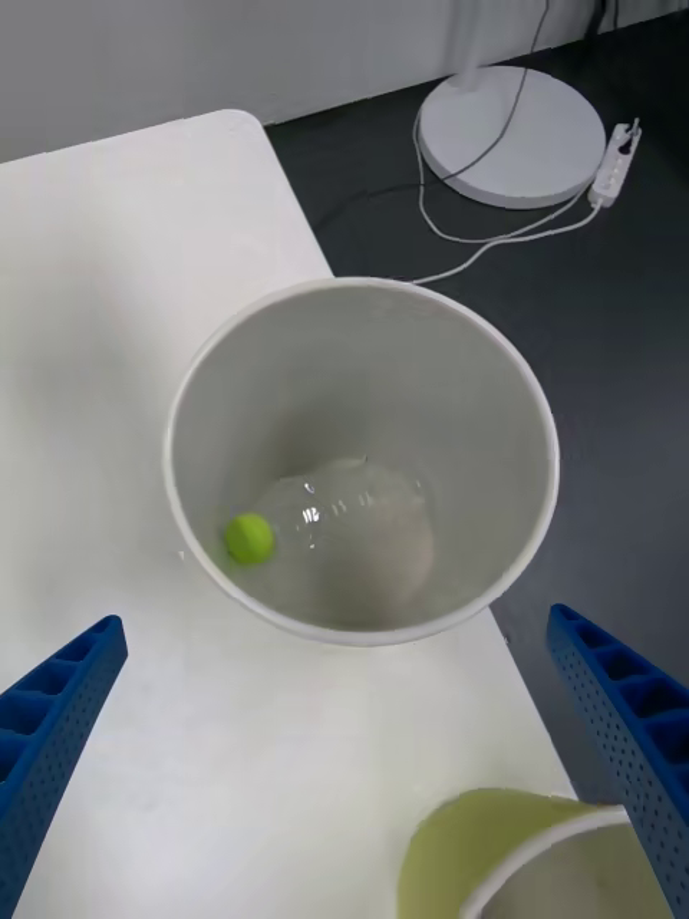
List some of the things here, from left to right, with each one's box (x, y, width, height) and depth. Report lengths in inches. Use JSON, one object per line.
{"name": "white bucket", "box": [164, 279, 394, 366], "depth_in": 15.8}
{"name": "yellow-green bucket", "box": [398, 790, 274, 129], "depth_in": 10.2}
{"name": "white lamp base", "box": [419, 66, 187, 144], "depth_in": 66.8}
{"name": "white cord switch", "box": [589, 119, 53, 88], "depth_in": 65.2}

